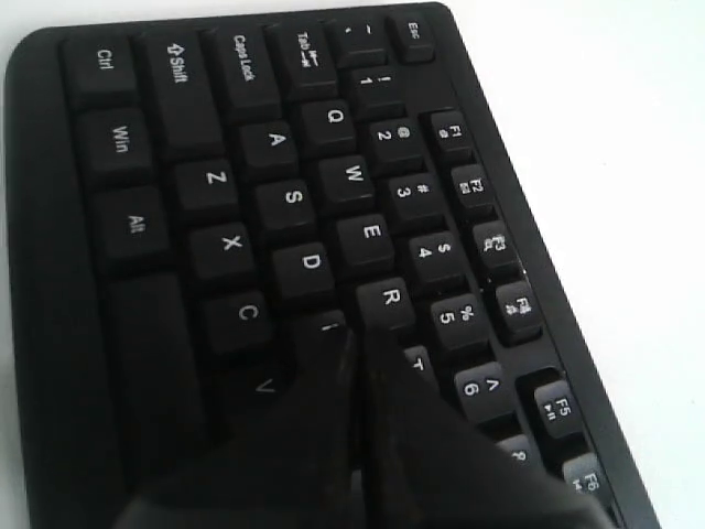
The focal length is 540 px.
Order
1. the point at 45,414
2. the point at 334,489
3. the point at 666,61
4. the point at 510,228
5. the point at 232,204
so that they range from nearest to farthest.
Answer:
the point at 334,489, the point at 45,414, the point at 232,204, the point at 510,228, the point at 666,61

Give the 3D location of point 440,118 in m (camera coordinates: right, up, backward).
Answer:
(0.028, 0.039, -0.171)

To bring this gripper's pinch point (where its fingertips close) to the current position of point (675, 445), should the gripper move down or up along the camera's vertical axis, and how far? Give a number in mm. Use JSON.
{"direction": "down", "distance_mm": 33}

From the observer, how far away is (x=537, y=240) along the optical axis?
16.6 centimetres

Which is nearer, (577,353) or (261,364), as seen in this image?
(261,364)

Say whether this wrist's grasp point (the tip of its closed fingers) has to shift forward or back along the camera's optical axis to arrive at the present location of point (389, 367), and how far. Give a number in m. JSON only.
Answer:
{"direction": "back", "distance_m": 0.025}

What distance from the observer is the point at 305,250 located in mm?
144

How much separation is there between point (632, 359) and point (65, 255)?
178 millimetres

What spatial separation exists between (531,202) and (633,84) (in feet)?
0.270

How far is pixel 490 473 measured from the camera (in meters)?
0.062

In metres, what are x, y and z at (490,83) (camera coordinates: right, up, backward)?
(0.054, 0.061, -0.211)

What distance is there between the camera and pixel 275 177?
152 mm

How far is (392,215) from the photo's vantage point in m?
0.156

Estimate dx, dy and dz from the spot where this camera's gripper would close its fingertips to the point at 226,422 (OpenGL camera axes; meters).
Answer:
(-0.030, -0.008, -0.006)

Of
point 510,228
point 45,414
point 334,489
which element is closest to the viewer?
point 334,489

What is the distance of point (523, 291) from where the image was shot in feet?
0.515

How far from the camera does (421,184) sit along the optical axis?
0.527 ft

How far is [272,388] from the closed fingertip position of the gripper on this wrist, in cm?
2.3

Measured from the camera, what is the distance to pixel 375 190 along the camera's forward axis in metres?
0.159

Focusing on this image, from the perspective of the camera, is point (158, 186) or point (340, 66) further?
point (340, 66)

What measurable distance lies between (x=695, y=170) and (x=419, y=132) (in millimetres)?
132

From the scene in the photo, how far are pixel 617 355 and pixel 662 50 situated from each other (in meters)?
0.145

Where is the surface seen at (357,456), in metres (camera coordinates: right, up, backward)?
(0.001, -0.043, -0.110)

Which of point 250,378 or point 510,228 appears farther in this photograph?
point 510,228

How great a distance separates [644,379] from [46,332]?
182 mm

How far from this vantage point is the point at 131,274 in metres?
0.135

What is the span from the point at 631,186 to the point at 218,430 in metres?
0.177
